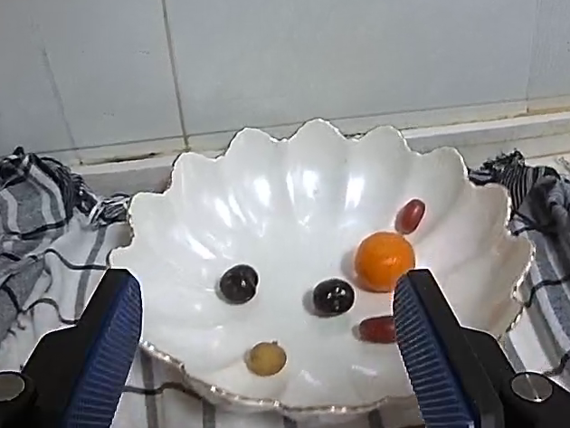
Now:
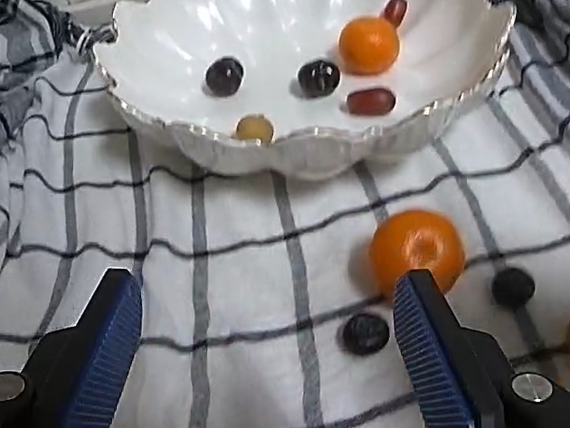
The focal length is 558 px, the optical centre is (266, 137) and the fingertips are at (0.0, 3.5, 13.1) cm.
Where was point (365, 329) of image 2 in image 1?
out of view
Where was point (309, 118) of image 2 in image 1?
[322, 340]
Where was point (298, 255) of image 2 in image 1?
out of view
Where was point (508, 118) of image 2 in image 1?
[515, 351]
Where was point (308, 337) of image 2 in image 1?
out of view
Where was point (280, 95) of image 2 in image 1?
[294, 307]
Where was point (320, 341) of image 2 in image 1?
out of view
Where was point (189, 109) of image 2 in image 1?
[203, 318]
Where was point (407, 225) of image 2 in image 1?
out of view
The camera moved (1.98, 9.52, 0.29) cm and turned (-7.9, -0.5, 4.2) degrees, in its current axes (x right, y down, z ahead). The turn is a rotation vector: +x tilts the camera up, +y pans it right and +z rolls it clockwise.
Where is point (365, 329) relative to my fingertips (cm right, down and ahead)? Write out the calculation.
Match in image 1: out of view, so can't triangulate
Depth ≈ 23.9 cm
Right of the camera ≈ 4.5 cm
Down from the camera ≈ 8.7 cm
From the fingertips = (right, down, depth) - fingertips = (4.5, 8.7, 23.9) - (0.0, 3.5, 13.1) = (4.5, 5.2, 10.8) cm
If I closed now, would that point be between the fingertips? no
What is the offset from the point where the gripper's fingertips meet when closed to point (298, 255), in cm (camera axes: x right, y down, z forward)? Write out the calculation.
Match in image 1: out of view, so can't triangulate
Depth ≈ 29.1 cm
Right of the camera = (x - centre x) × depth / focal length = (298 - 266) × 29.1 / 558 = 1.7 cm
Down from the camera = (y - centre y) × depth / focal length = (255 - 137) × 29.1 / 558 = 6.2 cm
From the fingertips = (right, down, depth) - fingertips = (1.7, 6.2, 29.1) - (0.0, 3.5, 13.1) = (1.7, 2.7, 16.0) cm
If I closed now, would that point be between the fingertips? no
